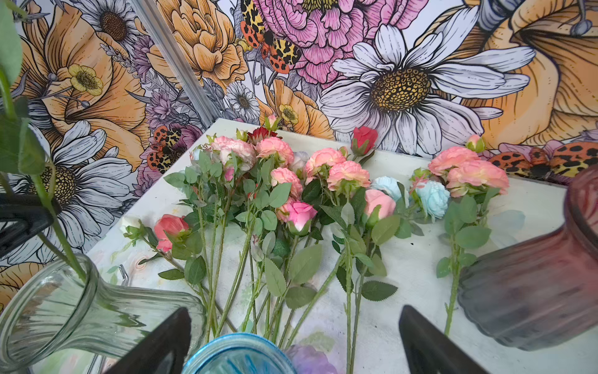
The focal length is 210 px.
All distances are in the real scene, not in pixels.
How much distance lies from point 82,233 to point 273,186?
562mm

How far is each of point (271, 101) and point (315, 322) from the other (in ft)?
1.68

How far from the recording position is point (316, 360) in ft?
0.91

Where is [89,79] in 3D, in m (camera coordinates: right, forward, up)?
(-0.487, 0.498, 0.257)

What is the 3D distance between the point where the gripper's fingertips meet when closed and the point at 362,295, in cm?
25.4

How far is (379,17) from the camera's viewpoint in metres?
0.33

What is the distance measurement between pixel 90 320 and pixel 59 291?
0.07m

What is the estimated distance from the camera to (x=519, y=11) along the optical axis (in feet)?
0.85

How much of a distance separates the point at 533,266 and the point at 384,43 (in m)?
0.35

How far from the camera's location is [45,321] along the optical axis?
0.22 metres

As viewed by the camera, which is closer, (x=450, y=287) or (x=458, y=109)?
(x=450, y=287)

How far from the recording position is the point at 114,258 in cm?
49.5

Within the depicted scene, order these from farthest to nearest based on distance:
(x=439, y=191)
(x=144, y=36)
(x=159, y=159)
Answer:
(x=159, y=159)
(x=144, y=36)
(x=439, y=191)

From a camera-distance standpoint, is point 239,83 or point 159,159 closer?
point 239,83

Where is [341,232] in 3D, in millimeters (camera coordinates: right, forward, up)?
(77, 335, -56)

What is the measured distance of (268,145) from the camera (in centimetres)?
41.7

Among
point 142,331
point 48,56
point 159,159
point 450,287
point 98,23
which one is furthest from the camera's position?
point 159,159

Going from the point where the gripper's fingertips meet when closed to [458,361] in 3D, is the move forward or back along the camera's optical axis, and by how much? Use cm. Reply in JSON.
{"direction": "back", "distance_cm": 3.2}

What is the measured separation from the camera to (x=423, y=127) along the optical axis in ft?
1.40

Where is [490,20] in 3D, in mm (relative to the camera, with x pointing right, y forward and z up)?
(259, 276, 215)

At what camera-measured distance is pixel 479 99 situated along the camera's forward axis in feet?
1.13

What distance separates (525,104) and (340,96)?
0.30m

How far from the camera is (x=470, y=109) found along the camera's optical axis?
1.183ft

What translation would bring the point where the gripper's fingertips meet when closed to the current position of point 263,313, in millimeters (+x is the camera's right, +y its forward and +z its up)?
(-51, 258, -135)

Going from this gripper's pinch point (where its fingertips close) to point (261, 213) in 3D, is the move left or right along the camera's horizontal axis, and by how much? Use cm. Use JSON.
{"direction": "left", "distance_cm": 5.9}

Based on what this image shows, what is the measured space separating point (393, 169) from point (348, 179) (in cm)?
15.7

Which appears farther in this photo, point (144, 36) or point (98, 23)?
point (144, 36)
